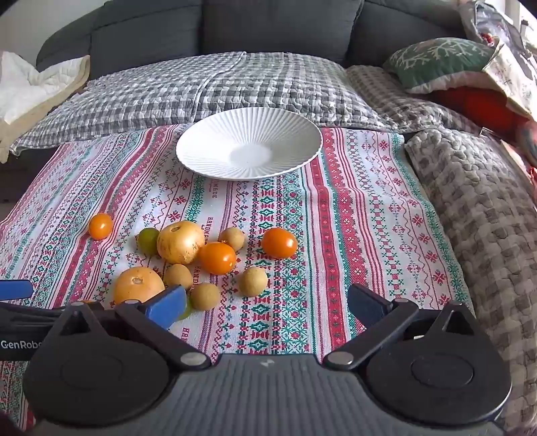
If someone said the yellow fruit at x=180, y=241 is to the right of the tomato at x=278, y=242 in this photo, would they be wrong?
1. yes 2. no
1
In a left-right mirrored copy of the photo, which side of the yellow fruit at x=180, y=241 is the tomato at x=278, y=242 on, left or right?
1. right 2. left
2
